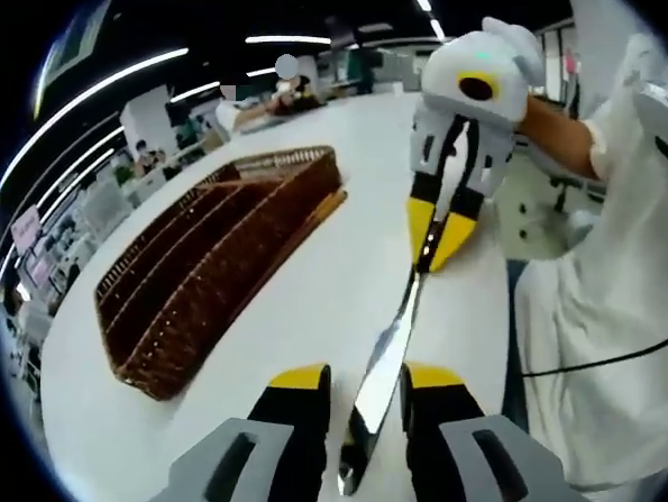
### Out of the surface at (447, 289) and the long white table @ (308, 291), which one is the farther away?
long white table @ (308, 291)

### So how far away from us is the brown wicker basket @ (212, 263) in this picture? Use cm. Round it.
17

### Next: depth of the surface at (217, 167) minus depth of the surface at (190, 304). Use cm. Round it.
51

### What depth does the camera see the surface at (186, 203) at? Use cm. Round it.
36

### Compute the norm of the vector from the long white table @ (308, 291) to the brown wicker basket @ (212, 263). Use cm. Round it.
8

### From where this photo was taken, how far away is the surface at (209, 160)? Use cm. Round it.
86

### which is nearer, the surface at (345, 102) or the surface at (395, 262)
surface at (395, 262)

